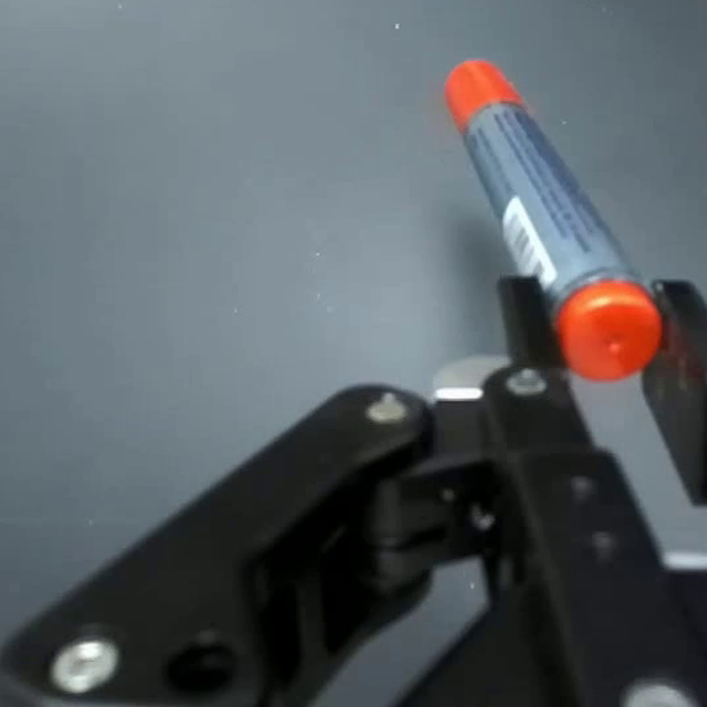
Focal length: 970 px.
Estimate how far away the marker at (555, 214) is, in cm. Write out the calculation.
Physical size ≈ 1.7 cm
Edge pixels: (506, 241), (587, 198)
Size in the image = √((587 − 506)² + (241 − 198)²) = 92 px
Depth = focal length × physical size ÷ size in the image = 970 × 1.7 ÷ 92 = 17.9 cm
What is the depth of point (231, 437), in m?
0.316
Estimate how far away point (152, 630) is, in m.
0.085
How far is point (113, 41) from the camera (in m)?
0.359
